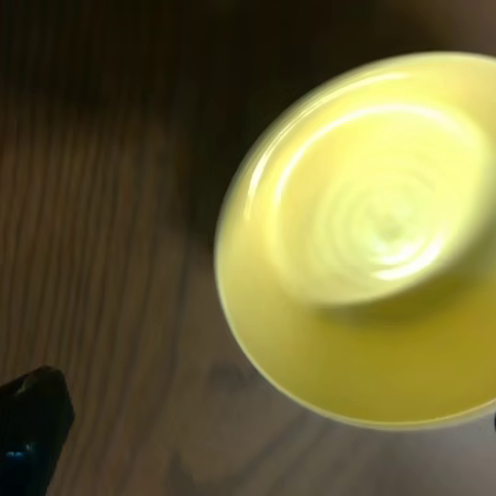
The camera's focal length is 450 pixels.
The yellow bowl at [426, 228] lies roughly one hundred five millimetres from the fingertips.
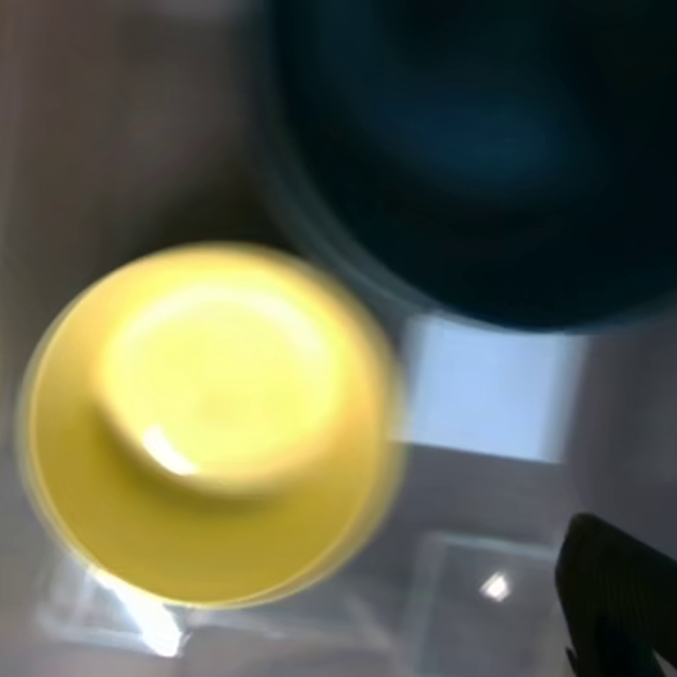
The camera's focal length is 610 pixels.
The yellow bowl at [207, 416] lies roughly one hundred forty-nine millimetres from the fingertips.
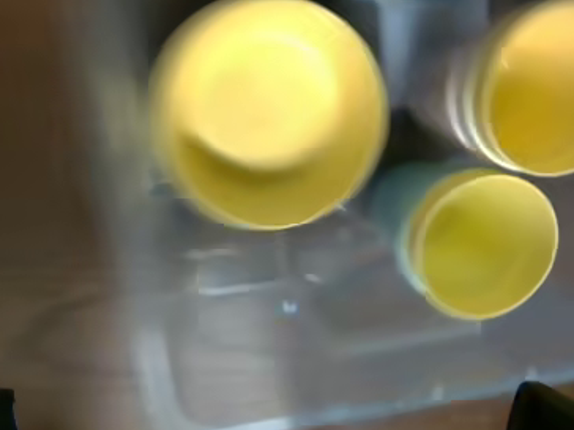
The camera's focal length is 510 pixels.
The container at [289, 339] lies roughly two hundred ninety-six millimetres from the fingertips.
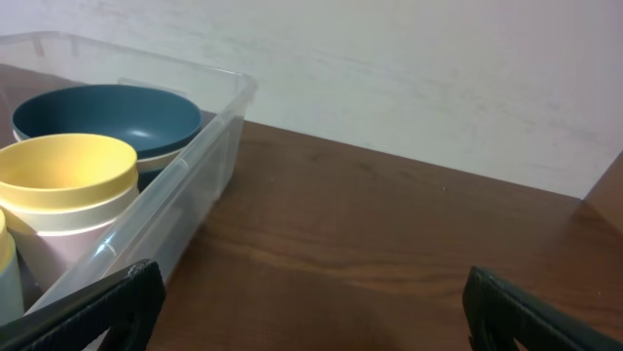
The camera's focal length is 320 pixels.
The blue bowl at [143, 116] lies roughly three hundred sixty-five millimetres from the fingertips.
